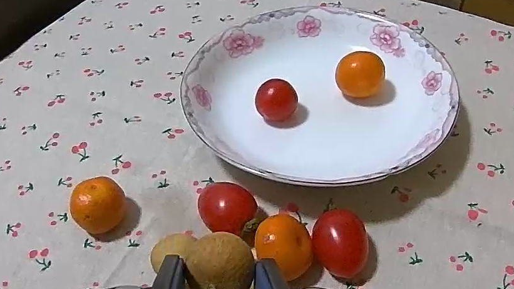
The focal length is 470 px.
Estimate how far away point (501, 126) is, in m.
0.292
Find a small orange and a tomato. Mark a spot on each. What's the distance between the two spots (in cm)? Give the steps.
Small orange: pixel (99, 198), depth ≈ 26.9 cm
Tomato: pixel (339, 232), depth ≈ 23.3 cm
Gap across the image ≈ 13.3 cm
Depth gap = 26.9 − 23.3 = 3.6 cm
Total distance = √(gap across the image² + depth gap²) = √(13.3² + 3.6²) = 13.8 cm
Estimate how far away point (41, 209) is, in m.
0.302
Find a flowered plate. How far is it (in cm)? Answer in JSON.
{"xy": [335, 141], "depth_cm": 30.0}
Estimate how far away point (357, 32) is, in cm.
35.5
